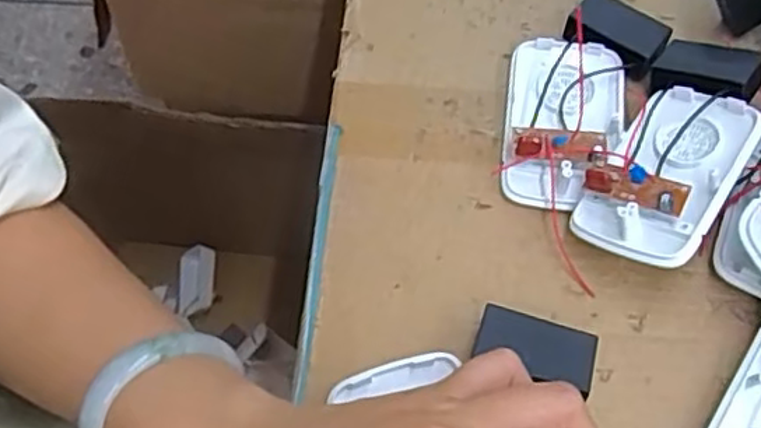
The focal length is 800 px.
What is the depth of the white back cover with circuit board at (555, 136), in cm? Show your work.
Edges: (563, 40), (563, 212)
Actual size ~ 8.4 cm
Size in pixels = 212 - 40 = 172 px
Depth = focal length * actual size / size in pixels = 800 * 8.4 / 172 = 39.1 cm
